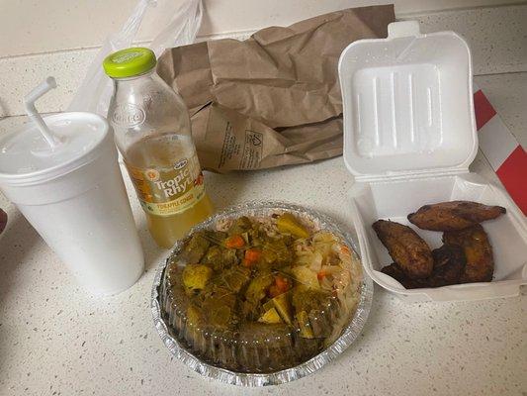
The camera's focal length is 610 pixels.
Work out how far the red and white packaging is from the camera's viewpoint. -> Approximately 59.1 centimetres.
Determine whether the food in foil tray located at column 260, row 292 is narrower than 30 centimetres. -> Yes.
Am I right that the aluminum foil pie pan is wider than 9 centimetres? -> Yes.
